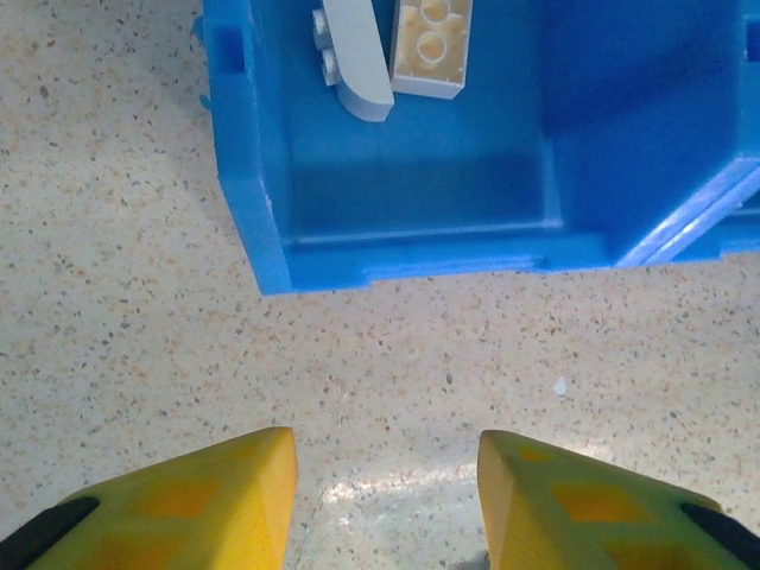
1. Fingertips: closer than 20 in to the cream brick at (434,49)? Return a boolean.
true
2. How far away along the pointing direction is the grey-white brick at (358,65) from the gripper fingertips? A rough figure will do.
I'd say 0.14 m.
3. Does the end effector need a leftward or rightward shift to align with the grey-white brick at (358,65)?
For the grey-white brick at (358,65), it's left.
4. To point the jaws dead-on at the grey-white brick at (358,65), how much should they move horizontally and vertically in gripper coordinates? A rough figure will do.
Move the gripper 0.01 m left and 0.07 m up.
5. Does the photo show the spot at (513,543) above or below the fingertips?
In the photo, the spot at (513,543) is below the fingertips.
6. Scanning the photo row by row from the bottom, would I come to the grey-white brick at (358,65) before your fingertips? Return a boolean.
False.
